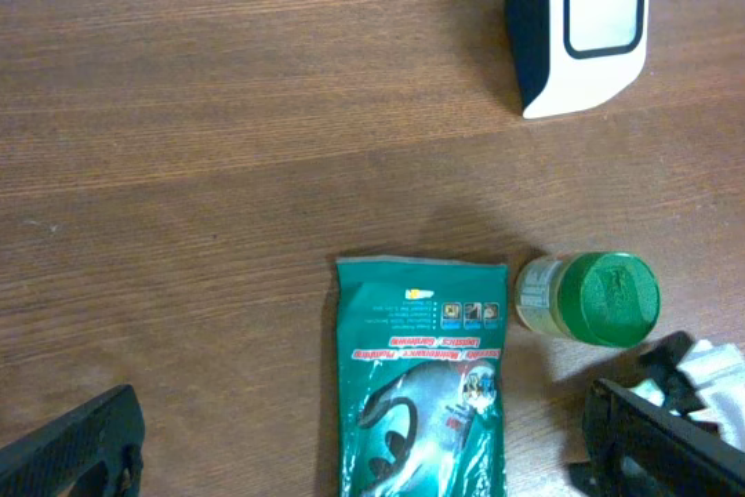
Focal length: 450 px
- lateral correction for the green-lidded jar at pixel (587, 294): right
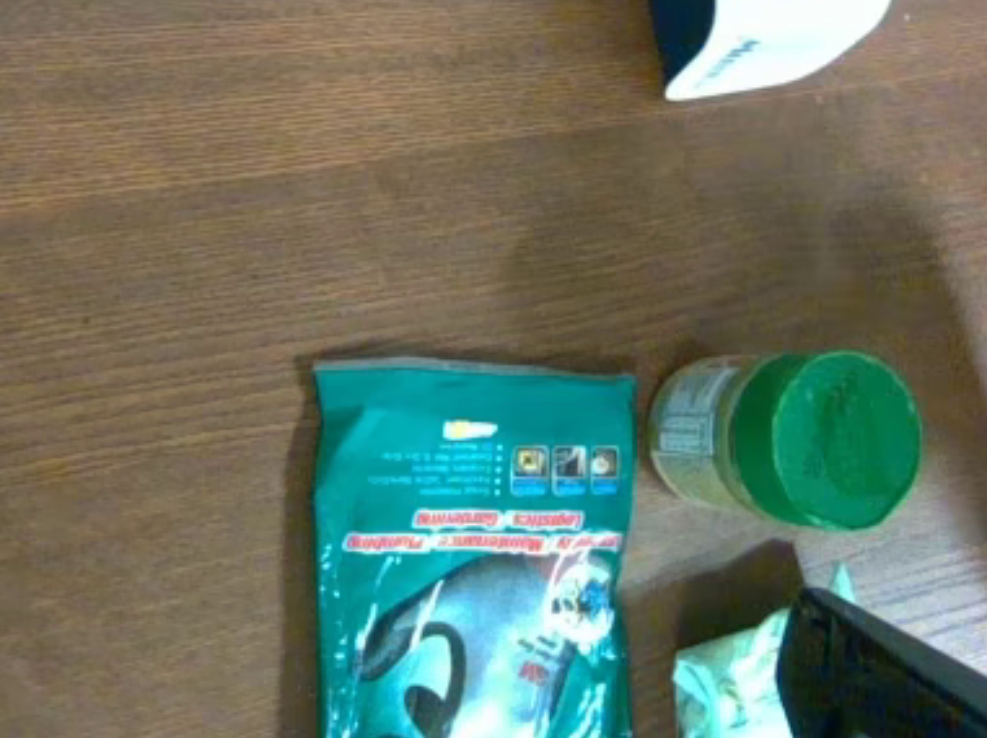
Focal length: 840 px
- lateral correction for the green-lidded jar at pixel (786, 431): right
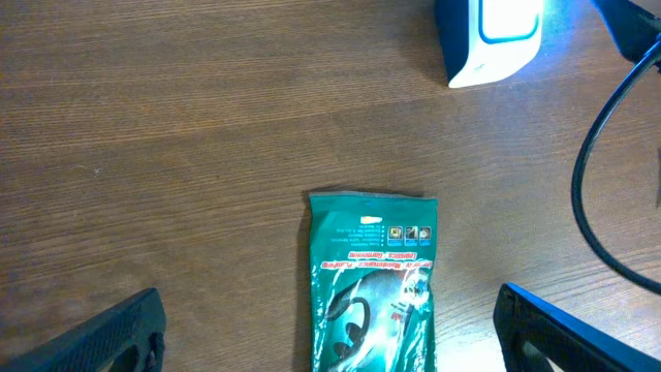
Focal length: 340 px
- lateral correction for the packet at pixel (373, 228): right
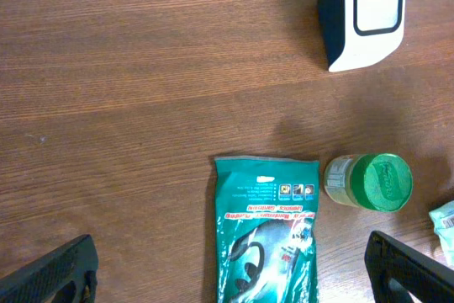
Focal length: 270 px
- lateral correction for the green-lidded jar at pixel (367, 179): right
